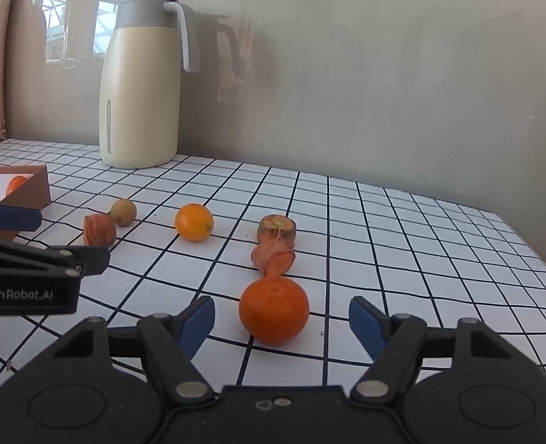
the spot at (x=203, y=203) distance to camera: 35 centimetres
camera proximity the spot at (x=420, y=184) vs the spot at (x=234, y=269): the spot at (x=234, y=269)
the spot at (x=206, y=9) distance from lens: 43 centimetres
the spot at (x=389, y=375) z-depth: 6 centimetres
